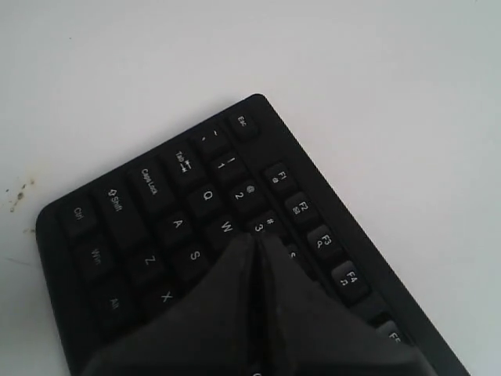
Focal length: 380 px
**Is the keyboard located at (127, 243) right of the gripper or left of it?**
left

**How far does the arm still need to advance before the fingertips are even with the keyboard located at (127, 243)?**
~63 mm

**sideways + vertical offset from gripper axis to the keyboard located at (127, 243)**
59 mm left; 23 mm down

